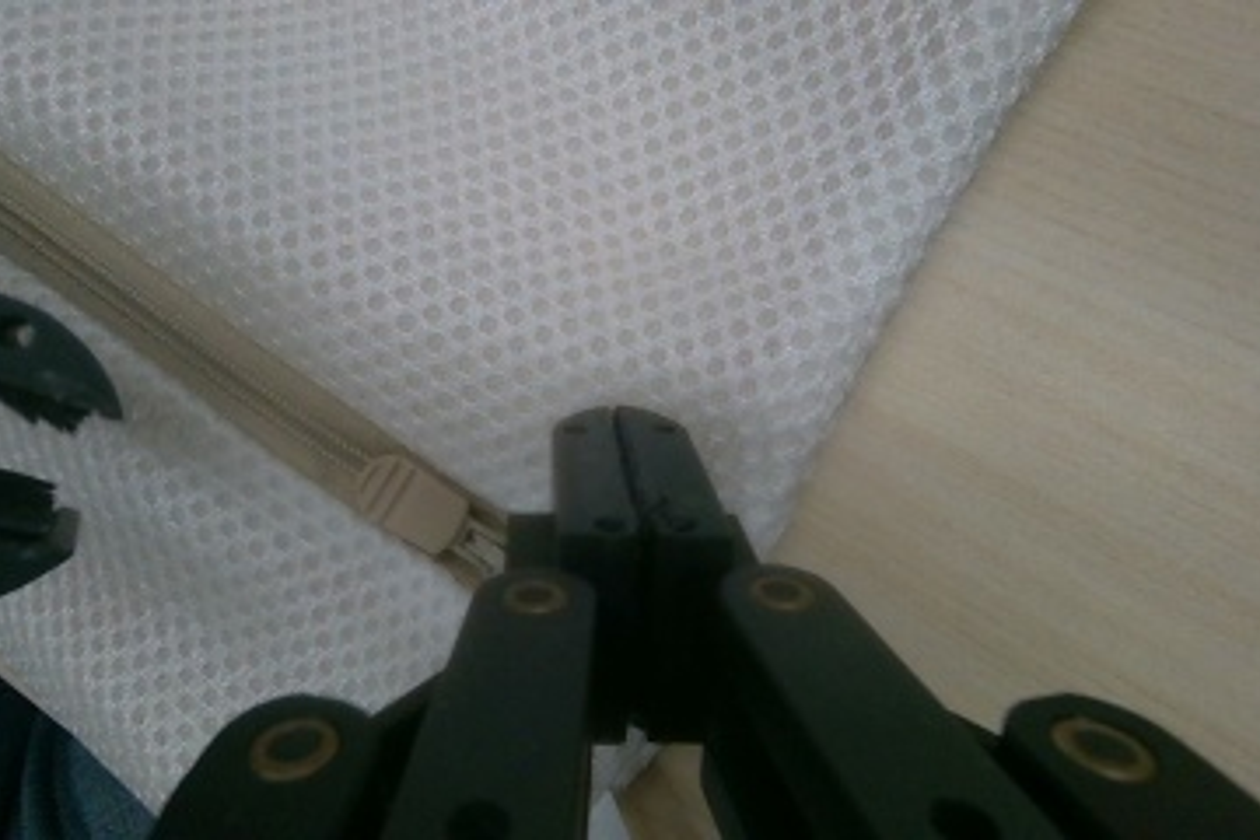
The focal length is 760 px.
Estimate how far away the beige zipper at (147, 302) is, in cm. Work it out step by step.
Physical size ≈ 1.3 cm
Endpoints: (124, 334), (167, 275)
Apparent size = sqrt((167 - 124)^2 + (334 - 275)^2) = 73 px
Depth = focal length * physical size / apparent size = 760 * 1.3 / 73 = 13.5 cm
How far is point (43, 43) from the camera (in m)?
0.136
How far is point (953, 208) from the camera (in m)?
0.102
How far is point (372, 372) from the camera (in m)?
0.120
